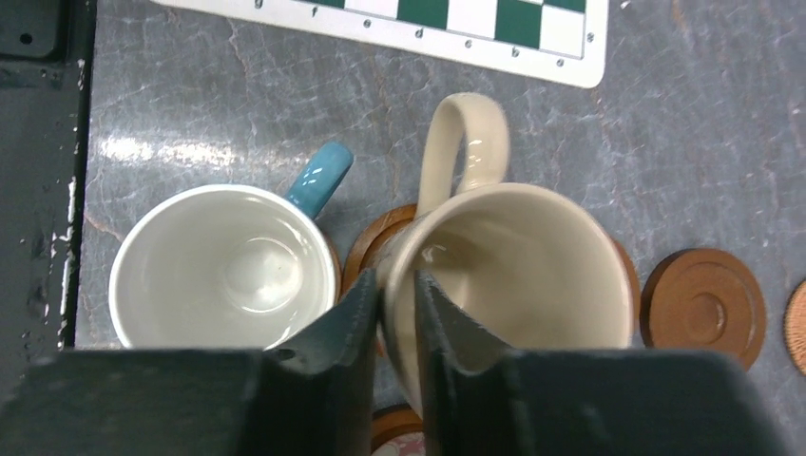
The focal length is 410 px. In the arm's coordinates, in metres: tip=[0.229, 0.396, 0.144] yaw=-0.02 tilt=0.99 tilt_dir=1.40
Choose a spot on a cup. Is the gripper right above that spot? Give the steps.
Cup: pixel (222, 280)
Going straight down, the gripper lands at: (397, 276)
Offset right in the picture ≈ -0.083 m
Offset up in the picture ≈ -0.006 m
Picture right, in the arm's axes = (cos(yaw), sin(yaw)) = (cos(-0.02), sin(-0.02)) = (1.000, -0.020)
Picture up, in the arm's axes = (-sin(yaw), cos(yaw)) = (0.020, 1.000)
Move = offset right × picture right + offset up × picture up = -0.083 × (1.000, -0.020) + (-0.006) × (0.020, 1.000) = (-0.083, -0.004) m
Goal = tip + move = (0.229, 0.396) + (-0.083, -0.004) = (0.146, 0.392) m
Distance to move = √((-0.083)² + (-0.004)²) = 0.083 m
Lined up (within 0.02 m)? 0.083 ≥ 0.02, so no
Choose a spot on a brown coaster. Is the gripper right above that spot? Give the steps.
Brown coaster: pixel (703, 313)
Going straight down, the gripper lands at: (397, 276)
Offset right in the picture ≈ 0.275 m
Offset up in the picture ≈ -0.034 m
Picture right, in the arm's axes = (cos(yaw), sin(yaw)) = (cos(-0.02), sin(-0.02)) = (1.000, -0.020)
Picture up, in the arm's axes = (-sin(yaw), cos(yaw)) = (0.020, 1.000)
Move = offset right × picture right + offset up × picture up = 0.275 × (1.000, -0.020) + (-0.034) × (0.020, 1.000) = (0.274, -0.040) m
Goal = tip + move = (0.229, 0.396) + (0.274, -0.040) = (0.503, 0.356) m
Distance to move = √(0.274² + (-0.040)²) = 0.277 m
Lined up (within 0.02 m)? 0.277 ≥ 0.02, so no
